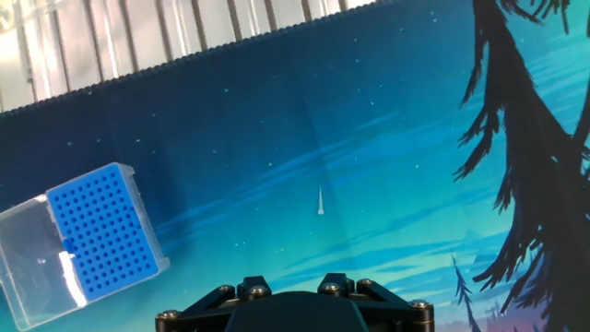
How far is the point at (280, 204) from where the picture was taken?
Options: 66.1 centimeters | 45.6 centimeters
45.6 centimeters
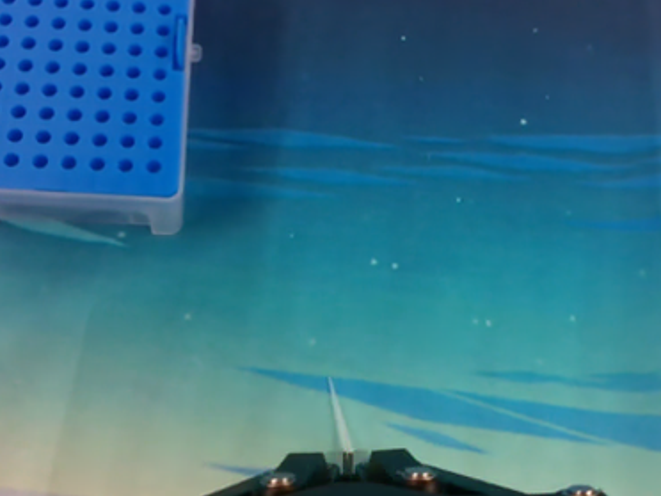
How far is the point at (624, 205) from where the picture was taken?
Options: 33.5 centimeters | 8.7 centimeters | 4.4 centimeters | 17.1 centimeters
33.5 centimeters
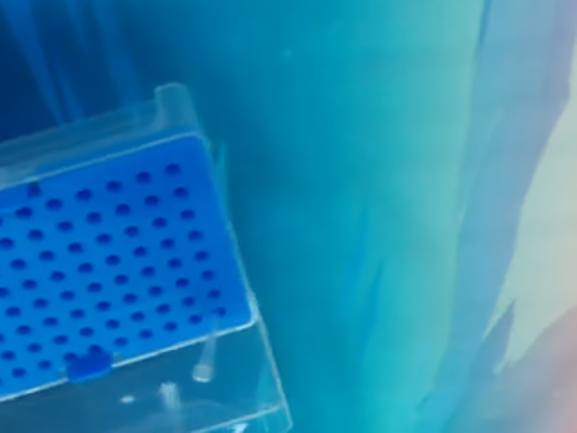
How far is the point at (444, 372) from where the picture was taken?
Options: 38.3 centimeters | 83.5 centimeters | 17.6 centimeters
38.3 centimeters
